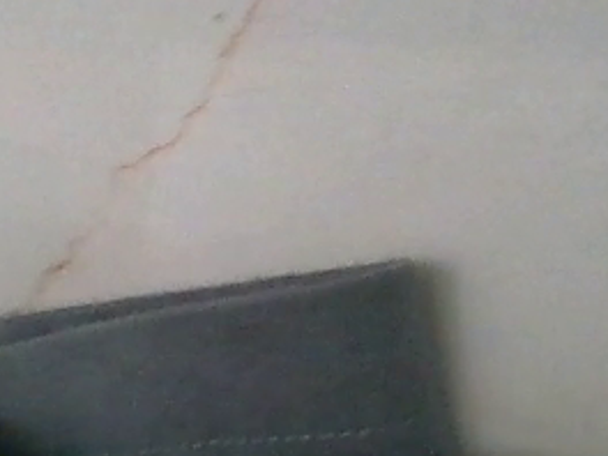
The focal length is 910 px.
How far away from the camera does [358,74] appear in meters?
0.11

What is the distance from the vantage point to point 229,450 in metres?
0.11

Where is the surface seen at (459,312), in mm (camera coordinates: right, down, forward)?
(17, 9, 100)

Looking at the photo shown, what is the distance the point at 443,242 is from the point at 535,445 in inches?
0.92

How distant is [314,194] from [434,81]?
0.02m

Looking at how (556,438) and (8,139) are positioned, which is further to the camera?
(8,139)

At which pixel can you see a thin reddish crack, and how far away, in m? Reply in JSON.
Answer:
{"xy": [254, 3], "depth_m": 0.113}

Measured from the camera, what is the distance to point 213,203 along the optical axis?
114 millimetres

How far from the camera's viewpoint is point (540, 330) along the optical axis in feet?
0.32

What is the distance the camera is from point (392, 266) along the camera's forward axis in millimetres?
102

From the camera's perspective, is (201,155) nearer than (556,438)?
No

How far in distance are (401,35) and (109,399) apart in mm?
56

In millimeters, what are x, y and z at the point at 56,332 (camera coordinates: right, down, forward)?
(-34, 14, 121)

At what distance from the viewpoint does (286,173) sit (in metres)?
0.11

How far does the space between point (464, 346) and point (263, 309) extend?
0.076 feet

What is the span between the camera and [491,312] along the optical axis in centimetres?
9.8

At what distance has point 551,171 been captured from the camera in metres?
0.10
